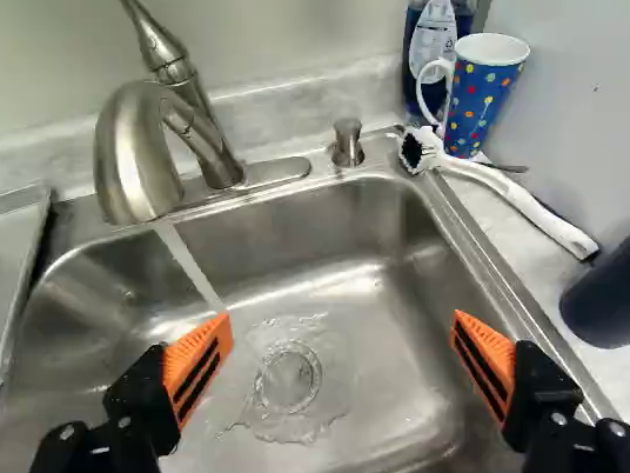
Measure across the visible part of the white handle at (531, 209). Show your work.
True size ≈ 20.7 cm
Edges: (452, 156), (594, 252)
Apparent size = √((594 − 452)² + (252 − 156)²) = 171 px
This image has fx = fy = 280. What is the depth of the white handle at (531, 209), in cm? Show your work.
Distance = focal length × true size ÷ apparent size = 280 × 20.7 ÷ 171 = 33.9 cm
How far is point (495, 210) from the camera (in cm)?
38.3
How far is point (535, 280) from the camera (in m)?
0.322
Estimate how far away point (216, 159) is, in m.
0.363
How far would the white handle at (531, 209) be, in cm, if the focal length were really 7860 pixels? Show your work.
Distance = focal length × true size ÷ apparent size = 7860 × 20.7 ÷ 171 = 951.5 cm
